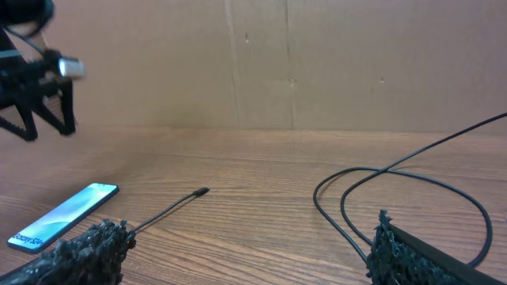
offset from gripper axis to the phone seen at (34, 238) - left: 0.328 meters, then down: 0.222 meters
axial distance tip to the phone seen at (34, 238) - 0.214 meters
